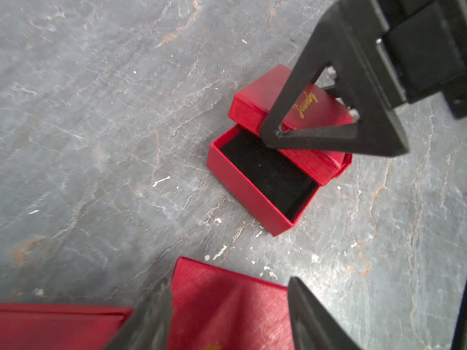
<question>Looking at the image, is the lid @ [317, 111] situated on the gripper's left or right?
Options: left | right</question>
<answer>right</answer>
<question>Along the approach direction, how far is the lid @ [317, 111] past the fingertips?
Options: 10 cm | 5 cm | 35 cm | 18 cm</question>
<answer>10 cm</answer>
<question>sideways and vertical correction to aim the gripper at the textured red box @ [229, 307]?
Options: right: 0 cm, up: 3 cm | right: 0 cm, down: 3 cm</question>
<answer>right: 0 cm, down: 3 cm</answer>
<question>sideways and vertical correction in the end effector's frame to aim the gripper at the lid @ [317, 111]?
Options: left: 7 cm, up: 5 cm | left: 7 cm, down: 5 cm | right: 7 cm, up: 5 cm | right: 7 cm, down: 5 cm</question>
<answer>right: 7 cm, up: 5 cm</answer>
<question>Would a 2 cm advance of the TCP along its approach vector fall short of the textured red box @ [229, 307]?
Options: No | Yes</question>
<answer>No</answer>
